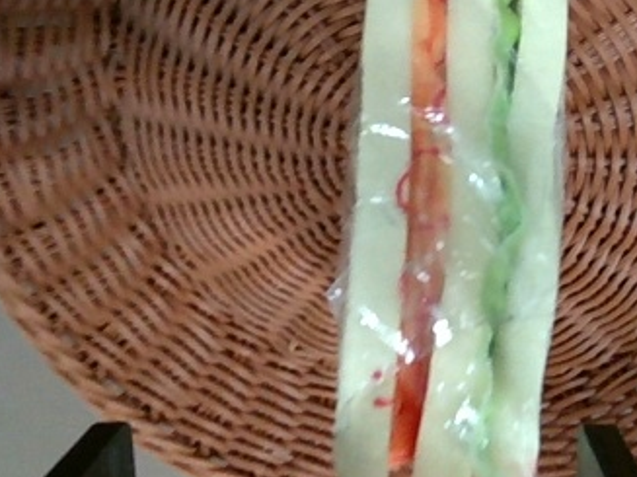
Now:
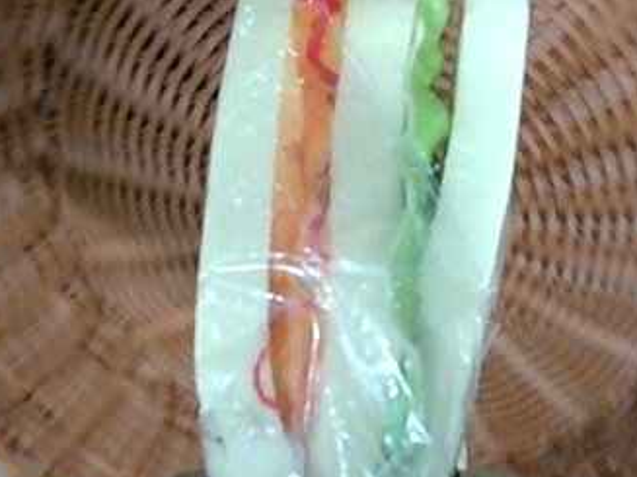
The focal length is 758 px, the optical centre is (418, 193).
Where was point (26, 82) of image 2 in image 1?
[96, 38]
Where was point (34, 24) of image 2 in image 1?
out of view
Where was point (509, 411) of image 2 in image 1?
hidden
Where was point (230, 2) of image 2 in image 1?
out of view
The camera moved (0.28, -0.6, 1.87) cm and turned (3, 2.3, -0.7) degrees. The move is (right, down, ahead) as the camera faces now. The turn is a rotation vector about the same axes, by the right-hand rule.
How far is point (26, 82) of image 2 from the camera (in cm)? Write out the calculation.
Match in image 1: (96, 38)
Lens distortion: small
Without the rotation = (96, 38) rotated by (-3, -2.3, 0.7) degrees = (64, 72)
Disparity in x = 64 − 26 = 38 px
Pixels from centre = 64 − 418 = -354 px
Depth = (focal length × move right − pixels from centre × move ahead) ÷ disparity = (758 × 0.28 − (-354) × 1.87) ÷ 38 = (212.24 − (-661.98)) ÷ 38 = 874.22 ÷ 38 = 23.0 cm
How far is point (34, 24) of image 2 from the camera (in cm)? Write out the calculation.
Match in image 1: out of view, so can't triangulate
Depth by eye ≈ 21.7 cm
